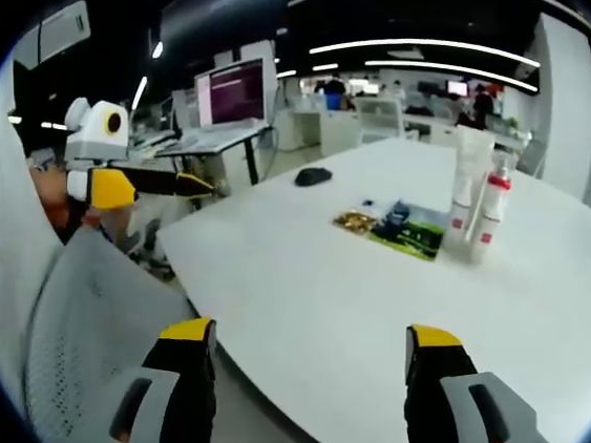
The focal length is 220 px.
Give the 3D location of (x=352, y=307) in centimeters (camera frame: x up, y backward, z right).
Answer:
(-9.7, -23.4, 6.4)

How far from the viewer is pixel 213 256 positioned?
340 millimetres

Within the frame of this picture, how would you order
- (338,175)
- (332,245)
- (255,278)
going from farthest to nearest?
(338,175), (332,245), (255,278)

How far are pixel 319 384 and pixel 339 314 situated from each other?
0.086 metres

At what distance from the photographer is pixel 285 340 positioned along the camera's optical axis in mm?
207

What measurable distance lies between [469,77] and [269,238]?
5209mm

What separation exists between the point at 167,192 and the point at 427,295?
0.323 meters

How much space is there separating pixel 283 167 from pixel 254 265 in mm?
2703

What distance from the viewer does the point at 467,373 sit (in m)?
0.049

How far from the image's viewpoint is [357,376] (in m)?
0.162

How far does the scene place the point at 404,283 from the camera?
0.819ft

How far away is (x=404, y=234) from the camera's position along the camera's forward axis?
1.078 feet

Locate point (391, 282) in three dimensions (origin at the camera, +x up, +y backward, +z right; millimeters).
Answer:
(-78, -256, 120)

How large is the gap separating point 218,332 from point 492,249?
1.420 ft

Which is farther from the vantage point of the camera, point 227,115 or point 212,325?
point 227,115

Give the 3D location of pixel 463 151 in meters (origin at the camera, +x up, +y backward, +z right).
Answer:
(0.100, -0.237, 0.236)

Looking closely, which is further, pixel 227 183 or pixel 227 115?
pixel 227 183

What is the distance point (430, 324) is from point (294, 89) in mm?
5239

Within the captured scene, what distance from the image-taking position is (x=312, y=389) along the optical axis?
0.514ft

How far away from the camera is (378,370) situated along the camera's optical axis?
6.43 inches

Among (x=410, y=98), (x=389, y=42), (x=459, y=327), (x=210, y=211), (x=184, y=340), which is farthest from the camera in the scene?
(x=410, y=98)

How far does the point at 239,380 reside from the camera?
0.575 feet

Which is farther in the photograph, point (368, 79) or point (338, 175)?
point (368, 79)
